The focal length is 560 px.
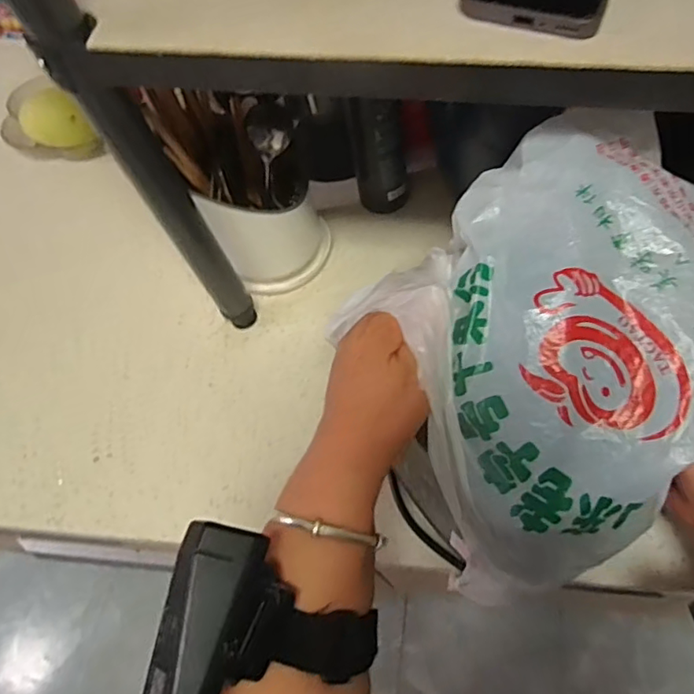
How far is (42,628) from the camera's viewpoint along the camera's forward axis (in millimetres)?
1292

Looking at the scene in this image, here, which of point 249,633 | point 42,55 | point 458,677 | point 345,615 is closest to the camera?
point 249,633

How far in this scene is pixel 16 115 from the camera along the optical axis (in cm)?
72.6

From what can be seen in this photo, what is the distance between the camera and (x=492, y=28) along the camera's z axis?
271mm

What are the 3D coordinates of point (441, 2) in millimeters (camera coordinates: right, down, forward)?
(54, -195, 284)

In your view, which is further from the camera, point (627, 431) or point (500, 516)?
point (500, 516)

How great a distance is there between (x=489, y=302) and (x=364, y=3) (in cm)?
18.5

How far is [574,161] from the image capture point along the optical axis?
0.303m

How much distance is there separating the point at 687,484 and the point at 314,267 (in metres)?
0.408

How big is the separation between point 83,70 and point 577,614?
3.856ft

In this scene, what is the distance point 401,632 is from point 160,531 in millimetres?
769

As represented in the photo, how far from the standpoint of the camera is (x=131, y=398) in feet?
1.950

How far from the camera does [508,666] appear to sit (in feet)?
3.612

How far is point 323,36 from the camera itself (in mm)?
287

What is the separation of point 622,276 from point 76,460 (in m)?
0.500

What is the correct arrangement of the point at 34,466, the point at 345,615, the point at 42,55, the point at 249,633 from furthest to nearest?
the point at 34,466 → the point at 42,55 → the point at 345,615 → the point at 249,633

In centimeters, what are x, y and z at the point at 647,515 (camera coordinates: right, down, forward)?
(19.6, 10.6, 35.1)

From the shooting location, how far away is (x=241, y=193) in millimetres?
565

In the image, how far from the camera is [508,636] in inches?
43.96

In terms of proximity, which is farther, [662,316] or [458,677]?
[458,677]

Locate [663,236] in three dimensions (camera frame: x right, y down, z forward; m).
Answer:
(0.182, -0.064, 0.286)

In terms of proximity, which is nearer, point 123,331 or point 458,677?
point 123,331

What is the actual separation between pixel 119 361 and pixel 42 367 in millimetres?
74
